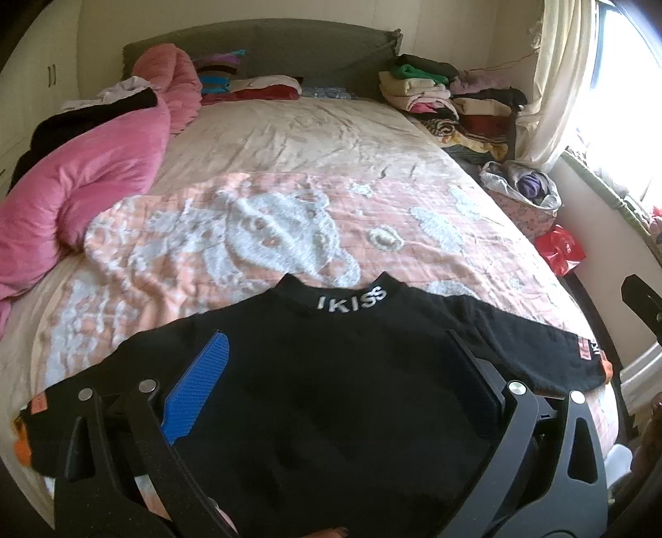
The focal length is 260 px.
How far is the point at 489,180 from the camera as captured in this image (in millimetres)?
1198

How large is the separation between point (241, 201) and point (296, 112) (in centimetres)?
82.6

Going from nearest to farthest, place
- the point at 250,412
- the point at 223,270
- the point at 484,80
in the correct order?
the point at 250,412 → the point at 223,270 → the point at 484,80

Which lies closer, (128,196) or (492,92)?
(128,196)

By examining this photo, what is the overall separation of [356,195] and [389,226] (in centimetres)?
11.1

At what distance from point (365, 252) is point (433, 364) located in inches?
7.83

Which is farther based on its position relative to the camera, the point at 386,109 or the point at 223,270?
the point at 386,109

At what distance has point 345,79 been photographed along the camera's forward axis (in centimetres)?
145.8

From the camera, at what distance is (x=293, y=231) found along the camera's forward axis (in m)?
0.406

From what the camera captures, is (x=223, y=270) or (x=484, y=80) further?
(x=484, y=80)

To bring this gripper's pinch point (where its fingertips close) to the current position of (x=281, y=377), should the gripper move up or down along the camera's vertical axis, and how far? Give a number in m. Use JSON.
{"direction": "down", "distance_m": 0.075}

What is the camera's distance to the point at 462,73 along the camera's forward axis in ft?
3.991

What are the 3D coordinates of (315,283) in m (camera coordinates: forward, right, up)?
(0.336, -0.020, -0.026)

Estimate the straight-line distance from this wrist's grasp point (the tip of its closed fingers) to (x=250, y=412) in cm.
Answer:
13.5

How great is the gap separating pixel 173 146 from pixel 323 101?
3.099 feet

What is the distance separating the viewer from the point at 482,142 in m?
1.318

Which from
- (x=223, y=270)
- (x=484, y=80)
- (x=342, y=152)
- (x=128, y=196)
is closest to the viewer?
(x=223, y=270)

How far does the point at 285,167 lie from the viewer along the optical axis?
58.3cm

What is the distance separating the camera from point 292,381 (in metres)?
0.225

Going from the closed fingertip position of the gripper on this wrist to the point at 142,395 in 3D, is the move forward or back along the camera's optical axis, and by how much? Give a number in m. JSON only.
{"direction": "back", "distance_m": 0.073}

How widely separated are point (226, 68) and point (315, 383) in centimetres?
173.4

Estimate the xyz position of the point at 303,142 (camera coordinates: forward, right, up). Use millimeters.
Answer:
(731, -83, 378)

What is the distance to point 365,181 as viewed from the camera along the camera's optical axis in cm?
57.8

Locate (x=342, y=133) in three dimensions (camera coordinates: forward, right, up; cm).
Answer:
(83.8, 4.3, 47.2)

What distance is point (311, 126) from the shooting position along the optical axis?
879 millimetres

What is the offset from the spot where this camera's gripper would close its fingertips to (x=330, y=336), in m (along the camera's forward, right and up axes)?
(0.139, 0.000, -0.044)

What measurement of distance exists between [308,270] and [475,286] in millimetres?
266
